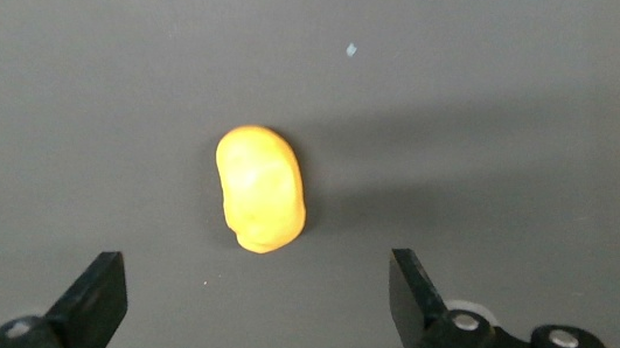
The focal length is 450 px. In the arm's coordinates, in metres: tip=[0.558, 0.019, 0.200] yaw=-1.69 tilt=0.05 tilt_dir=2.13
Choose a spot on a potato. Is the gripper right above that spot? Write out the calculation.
Potato: pixel (260, 189)
Spot straight below the gripper: (280, 174)
Offset right in the picture ~ -0.014 m
Offset up in the picture ~ -0.009 m
Picture right, in the arm's axes = (cos(yaw), sin(yaw)) = (cos(-1.69), sin(-1.69)) = (-0.119, -0.993)
Picture up, in the arm's axes = (-sin(yaw), cos(yaw)) = (0.993, -0.119)
Move = offset right * picture right + offset up * picture up = -0.014 * (-0.119, -0.993) + (-0.009) * (0.993, -0.119) = (-0.007, 0.015) m
Goal = tip + move = (0.558, 0.019) + (-0.007, 0.015) = (0.551, 0.034) m
Distance to move = sqrt((-0.007)**2 + 0.015**2) = 0.017 m
Lined up (within 0.02 m)? 0.017 < 0.02, so yes
